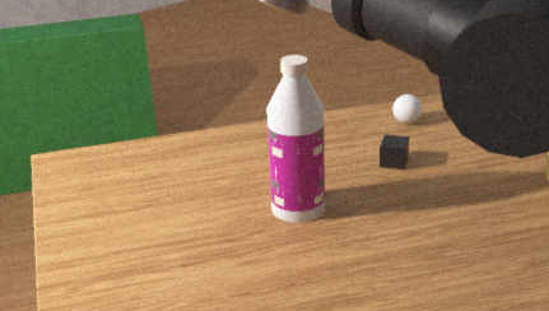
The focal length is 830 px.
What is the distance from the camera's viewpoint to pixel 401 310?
845 millimetres

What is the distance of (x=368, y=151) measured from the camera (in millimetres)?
1158

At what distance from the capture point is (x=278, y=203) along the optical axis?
1002 mm

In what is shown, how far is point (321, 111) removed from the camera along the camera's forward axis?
95.6 centimetres

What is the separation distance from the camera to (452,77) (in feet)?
1.947

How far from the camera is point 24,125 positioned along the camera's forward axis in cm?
273.1

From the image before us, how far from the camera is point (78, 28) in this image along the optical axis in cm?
269.0
